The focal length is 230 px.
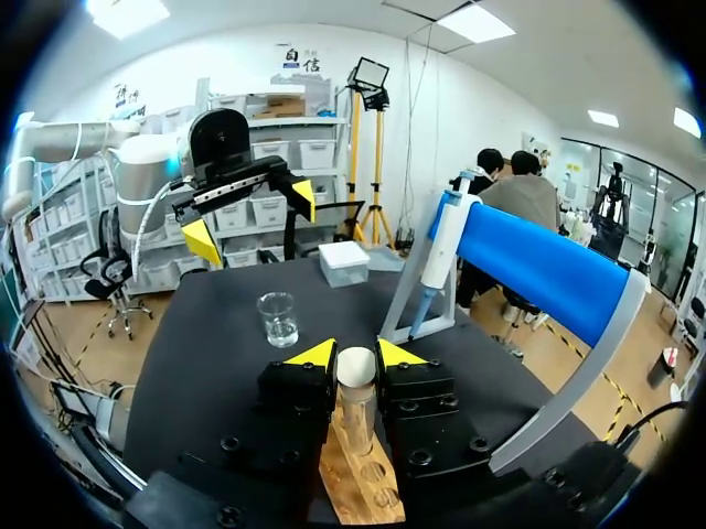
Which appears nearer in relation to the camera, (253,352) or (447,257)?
(447,257)

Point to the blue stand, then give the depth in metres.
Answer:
[541,270], 0.165 metres

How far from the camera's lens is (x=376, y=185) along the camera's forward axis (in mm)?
1963

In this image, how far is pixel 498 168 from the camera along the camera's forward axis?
4.558ft

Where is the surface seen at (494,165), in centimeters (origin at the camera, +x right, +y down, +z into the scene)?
(98.7, -66.4, 137.8)

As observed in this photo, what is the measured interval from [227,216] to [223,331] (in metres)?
1.482

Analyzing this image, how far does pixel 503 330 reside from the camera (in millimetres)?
1436

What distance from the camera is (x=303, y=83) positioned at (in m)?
1.753

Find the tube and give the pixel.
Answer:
(355, 374)

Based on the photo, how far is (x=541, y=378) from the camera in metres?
0.970

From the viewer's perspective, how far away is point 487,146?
9.013 feet

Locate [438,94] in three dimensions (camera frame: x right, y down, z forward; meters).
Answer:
(0.991, -2.014, 2.223)

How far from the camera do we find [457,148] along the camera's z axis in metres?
2.602

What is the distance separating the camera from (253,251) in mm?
1809

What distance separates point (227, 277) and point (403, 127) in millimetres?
2421

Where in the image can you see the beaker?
(277,317)

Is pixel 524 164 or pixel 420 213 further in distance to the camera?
pixel 420 213

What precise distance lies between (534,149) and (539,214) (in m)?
3.674

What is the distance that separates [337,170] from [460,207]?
1693 millimetres

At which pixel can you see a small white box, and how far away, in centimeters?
(344,263), 55.4 centimeters

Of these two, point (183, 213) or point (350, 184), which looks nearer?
point (183, 213)
